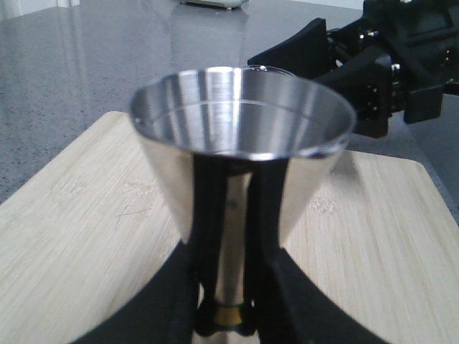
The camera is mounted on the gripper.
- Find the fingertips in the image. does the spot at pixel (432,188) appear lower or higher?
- In the image, the spot at pixel (432,188) appears higher than the fingertips.
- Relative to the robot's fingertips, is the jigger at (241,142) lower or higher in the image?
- The jigger at (241,142) is higher in the image.
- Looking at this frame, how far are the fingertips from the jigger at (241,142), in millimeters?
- Close to 44 mm.
